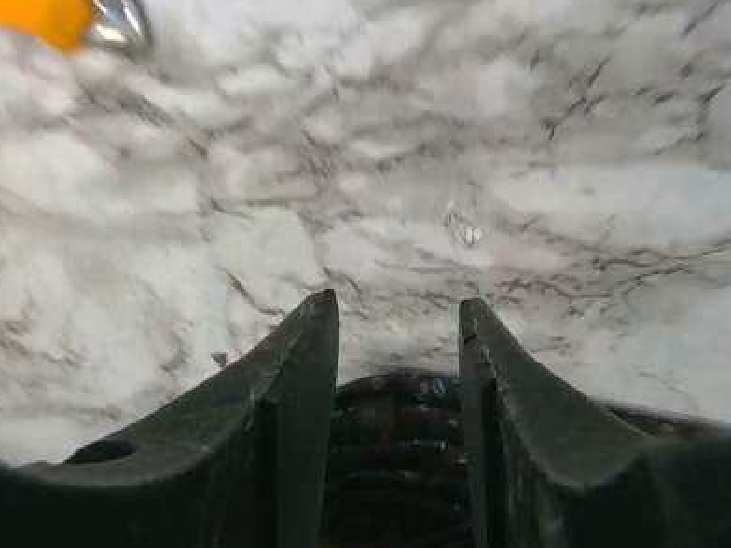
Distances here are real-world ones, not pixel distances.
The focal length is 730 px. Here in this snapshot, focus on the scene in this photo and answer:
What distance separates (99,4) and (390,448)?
0.581ft

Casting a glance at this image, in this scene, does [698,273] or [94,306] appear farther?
[94,306]

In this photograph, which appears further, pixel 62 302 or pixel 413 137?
pixel 62 302

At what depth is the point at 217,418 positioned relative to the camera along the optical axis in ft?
0.292

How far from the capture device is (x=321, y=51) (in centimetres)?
22.4

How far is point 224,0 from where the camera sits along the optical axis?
9.16 inches

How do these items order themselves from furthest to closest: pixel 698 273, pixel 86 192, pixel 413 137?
pixel 86 192
pixel 413 137
pixel 698 273

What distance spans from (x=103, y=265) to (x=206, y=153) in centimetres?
7.4

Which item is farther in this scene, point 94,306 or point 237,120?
point 94,306

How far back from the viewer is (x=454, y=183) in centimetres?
22.0

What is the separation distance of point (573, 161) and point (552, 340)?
0.187 feet

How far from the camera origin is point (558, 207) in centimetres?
20.8

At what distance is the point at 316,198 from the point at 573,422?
0.561ft

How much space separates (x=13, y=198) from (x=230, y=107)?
0.118 m

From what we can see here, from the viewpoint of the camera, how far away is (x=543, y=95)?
7.82 inches

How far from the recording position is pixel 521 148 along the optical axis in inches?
8.15

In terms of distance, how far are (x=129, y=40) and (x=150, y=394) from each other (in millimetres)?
144

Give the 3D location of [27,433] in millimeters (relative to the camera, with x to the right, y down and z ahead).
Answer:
(-157, 74, 359)

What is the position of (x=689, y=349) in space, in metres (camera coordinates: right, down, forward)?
(0.094, 0.022, 0.206)

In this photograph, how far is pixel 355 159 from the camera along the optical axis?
9.14 inches

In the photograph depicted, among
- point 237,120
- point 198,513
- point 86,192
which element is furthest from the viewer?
point 86,192

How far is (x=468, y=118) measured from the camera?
21.1cm

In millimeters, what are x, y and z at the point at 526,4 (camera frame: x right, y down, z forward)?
(44, -74, 192)
